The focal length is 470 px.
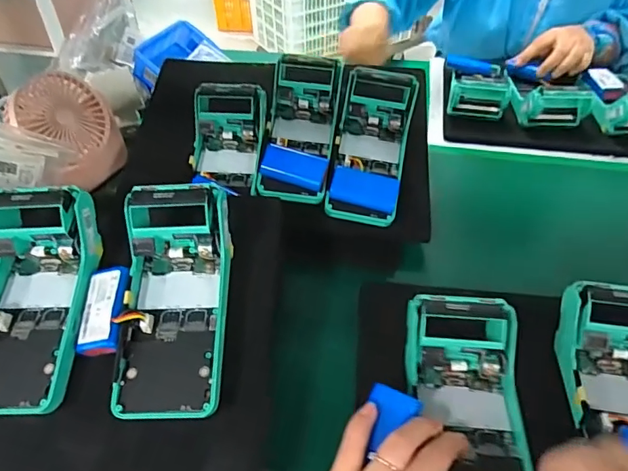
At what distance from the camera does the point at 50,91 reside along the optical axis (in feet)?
1.715

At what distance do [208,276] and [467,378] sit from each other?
223 millimetres

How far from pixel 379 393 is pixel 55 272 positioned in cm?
28.0

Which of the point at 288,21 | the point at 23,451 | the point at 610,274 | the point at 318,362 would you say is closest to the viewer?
the point at 23,451

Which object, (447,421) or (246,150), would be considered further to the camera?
(246,150)

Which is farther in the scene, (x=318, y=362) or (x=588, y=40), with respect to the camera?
(x=588, y=40)

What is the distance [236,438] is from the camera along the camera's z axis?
1.104 ft

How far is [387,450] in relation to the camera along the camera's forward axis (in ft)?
1.020

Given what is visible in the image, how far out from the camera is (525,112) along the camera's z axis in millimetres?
683

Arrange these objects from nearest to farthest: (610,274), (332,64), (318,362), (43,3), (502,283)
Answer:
(318,362), (332,64), (43,3), (610,274), (502,283)

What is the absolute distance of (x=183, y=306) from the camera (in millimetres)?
363

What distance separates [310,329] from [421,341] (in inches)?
4.78

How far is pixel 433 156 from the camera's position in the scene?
0.949m

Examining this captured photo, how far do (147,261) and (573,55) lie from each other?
2.204ft

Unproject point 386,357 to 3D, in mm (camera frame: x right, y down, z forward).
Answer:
(64, 110, 427)

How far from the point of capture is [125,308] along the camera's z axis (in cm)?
34.6

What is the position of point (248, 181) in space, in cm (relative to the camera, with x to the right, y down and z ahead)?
(-7.1, -5.8, 49.8)

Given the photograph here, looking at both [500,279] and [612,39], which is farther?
[500,279]

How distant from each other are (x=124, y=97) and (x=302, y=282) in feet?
1.231

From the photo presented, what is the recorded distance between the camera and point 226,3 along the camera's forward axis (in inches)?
100.28

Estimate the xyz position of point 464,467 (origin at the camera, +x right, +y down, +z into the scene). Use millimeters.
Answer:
(102, 160, 331)

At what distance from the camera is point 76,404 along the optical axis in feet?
1.074

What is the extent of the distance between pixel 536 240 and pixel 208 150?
0.642 m
